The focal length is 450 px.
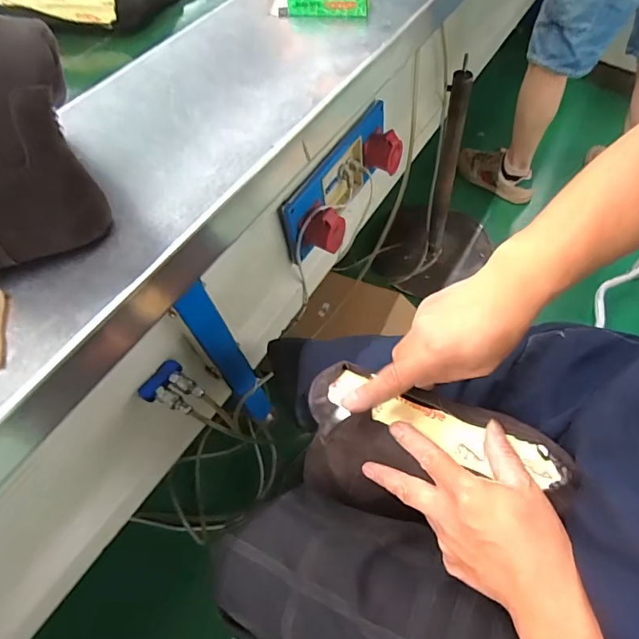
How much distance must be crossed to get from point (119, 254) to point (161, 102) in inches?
8.04

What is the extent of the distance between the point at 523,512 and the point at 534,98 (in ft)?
3.571

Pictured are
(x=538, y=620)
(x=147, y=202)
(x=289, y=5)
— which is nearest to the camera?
(x=538, y=620)

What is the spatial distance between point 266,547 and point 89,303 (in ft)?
0.900

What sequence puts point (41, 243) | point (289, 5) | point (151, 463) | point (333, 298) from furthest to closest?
point (333, 298), point (151, 463), point (289, 5), point (41, 243)

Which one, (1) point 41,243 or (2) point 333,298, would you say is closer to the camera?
(1) point 41,243

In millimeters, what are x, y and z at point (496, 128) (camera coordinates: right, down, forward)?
(619, -664, 1488)

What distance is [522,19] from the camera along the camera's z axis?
1.401 metres

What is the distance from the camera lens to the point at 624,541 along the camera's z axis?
0.838ft

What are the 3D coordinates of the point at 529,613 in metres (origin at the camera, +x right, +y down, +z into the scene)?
(0.142, 0.196, 0.293)

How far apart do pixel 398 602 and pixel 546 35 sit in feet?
3.584

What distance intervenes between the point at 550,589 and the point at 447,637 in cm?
11.4

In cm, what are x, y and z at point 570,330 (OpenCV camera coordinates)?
(27.4, 1.2, 46.3)

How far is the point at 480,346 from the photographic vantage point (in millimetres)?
334

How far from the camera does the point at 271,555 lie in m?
0.440

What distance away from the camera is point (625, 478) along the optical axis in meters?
0.270

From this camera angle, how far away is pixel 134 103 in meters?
0.502

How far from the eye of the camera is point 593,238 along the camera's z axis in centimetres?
31.6

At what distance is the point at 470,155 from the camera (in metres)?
1.384

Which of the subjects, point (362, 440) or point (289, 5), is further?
point (289, 5)

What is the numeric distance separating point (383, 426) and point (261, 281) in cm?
51.8

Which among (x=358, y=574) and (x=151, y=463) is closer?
(x=358, y=574)

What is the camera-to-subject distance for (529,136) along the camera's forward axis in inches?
44.87
